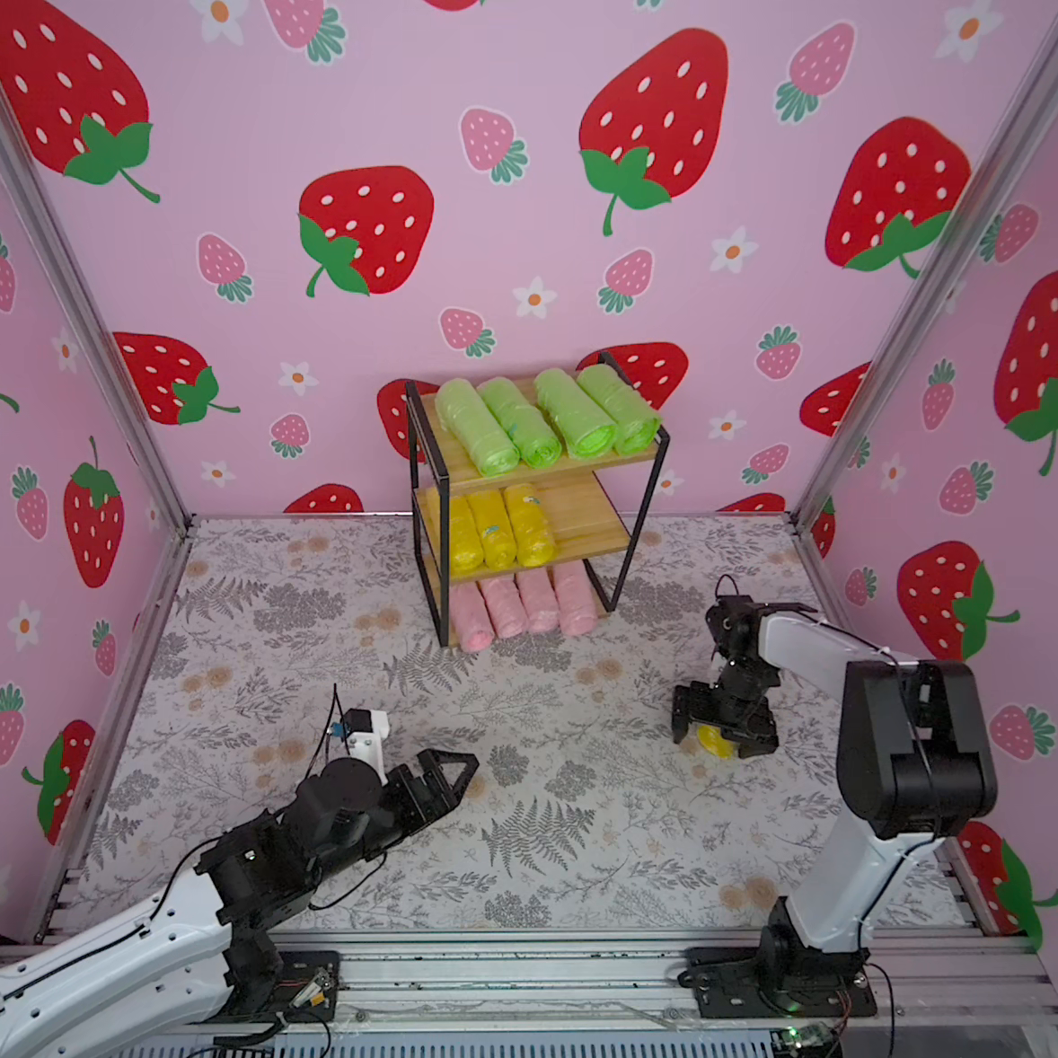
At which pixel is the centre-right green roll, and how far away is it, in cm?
(635, 427), 80.3 cm
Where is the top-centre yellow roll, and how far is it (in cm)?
(498, 541), 90.2 cm
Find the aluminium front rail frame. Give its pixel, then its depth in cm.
(985, 1006), 73.9 cm
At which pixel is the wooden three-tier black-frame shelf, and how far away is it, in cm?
(598, 501), 102.9 cm
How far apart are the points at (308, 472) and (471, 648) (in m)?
0.443
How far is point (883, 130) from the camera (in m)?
0.793
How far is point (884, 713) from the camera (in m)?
0.519
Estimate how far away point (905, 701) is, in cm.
55.7
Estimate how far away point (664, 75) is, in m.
0.748
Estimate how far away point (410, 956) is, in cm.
78.3
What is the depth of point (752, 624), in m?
0.732
